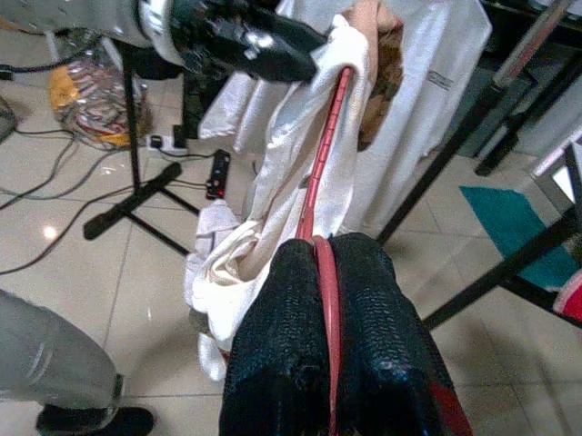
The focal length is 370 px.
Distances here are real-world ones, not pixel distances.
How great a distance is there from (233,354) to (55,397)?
492 millimetres

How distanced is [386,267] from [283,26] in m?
0.219

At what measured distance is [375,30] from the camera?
0.248m

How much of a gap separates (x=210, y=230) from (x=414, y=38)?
0.748 metres

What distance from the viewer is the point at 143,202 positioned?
43.54 inches

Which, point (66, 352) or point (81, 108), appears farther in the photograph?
point (81, 108)

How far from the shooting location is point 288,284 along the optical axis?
2.76 inches

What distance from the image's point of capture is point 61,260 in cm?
94.1

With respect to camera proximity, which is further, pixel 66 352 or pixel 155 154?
pixel 155 154

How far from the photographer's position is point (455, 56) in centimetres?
62.7

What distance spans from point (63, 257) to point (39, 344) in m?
0.653

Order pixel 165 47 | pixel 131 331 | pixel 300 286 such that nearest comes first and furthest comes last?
pixel 300 286 < pixel 165 47 < pixel 131 331

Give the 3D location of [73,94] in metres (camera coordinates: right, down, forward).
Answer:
(-0.677, -0.374, 1.134)

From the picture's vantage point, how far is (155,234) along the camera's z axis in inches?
41.16

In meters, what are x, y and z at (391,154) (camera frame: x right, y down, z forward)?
(0.196, -0.117, 0.710)

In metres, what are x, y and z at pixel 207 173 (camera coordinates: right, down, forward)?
(-0.288, -0.142, 1.273)

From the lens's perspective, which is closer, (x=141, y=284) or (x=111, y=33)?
(x=111, y=33)

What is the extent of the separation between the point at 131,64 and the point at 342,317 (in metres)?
0.873

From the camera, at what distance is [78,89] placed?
1.141 metres

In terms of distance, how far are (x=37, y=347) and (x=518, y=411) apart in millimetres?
1114

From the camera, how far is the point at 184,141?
1241 millimetres

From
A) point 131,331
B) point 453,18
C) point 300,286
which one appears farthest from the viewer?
point 131,331

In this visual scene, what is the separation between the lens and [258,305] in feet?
0.224
